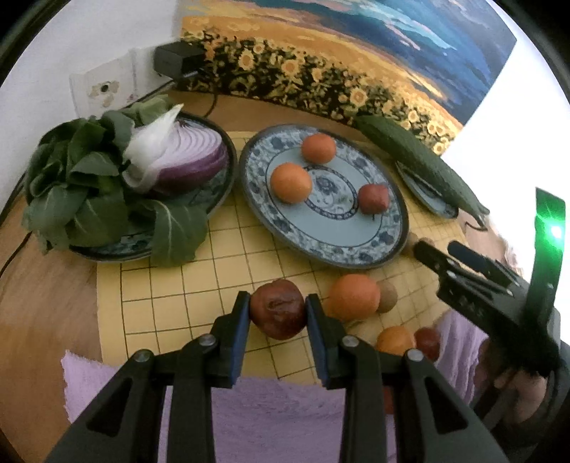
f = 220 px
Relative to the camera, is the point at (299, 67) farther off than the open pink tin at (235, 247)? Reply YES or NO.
This photo doesn't show any open pink tin.
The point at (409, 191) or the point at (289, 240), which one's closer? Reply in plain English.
It's the point at (289, 240).
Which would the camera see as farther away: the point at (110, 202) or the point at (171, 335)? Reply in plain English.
The point at (171, 335) is the more distant one.
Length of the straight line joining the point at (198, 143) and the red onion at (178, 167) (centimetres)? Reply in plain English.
roughly 2.7 centimetres
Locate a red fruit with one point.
(373, 199)
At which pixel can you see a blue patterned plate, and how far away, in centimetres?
(321, 251), 16.1 centimetres
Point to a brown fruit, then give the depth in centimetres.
(387, 297), 14.5 centimetres
